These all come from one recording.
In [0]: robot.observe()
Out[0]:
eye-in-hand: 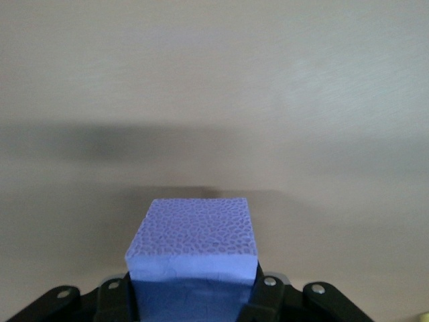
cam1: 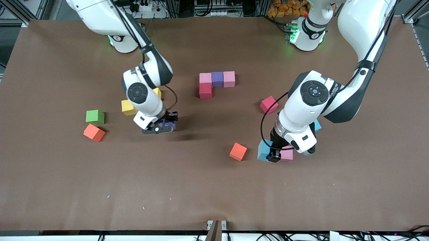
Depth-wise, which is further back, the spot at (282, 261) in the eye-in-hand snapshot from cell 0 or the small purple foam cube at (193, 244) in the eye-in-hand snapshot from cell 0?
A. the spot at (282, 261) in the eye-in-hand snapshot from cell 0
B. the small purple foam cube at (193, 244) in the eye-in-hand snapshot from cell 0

A

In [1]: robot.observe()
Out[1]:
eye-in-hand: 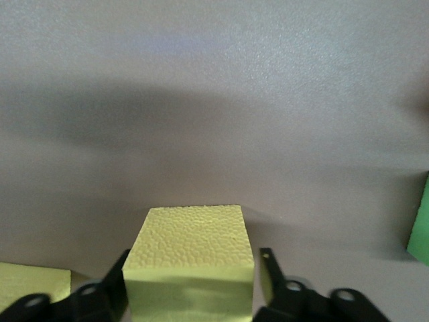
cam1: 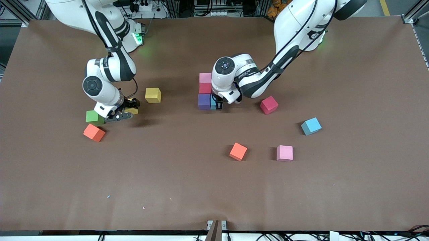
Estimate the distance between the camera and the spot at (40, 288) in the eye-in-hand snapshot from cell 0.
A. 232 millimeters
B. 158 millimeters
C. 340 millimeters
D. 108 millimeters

A

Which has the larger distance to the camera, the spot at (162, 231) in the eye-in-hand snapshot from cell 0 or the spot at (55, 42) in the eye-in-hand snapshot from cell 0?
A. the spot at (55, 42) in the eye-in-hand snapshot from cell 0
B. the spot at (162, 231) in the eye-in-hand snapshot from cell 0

A

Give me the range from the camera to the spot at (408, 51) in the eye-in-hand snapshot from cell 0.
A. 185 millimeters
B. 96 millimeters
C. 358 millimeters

A

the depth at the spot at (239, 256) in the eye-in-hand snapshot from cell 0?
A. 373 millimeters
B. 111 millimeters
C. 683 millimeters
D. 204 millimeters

B

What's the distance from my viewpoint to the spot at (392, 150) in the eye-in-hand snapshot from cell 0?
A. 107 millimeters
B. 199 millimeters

B

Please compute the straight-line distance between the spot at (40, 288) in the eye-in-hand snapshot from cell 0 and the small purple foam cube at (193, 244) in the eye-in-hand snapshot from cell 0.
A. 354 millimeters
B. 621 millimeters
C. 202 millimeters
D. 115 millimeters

C

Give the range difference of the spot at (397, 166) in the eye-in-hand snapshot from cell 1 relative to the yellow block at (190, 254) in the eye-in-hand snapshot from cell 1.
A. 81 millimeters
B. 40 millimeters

B

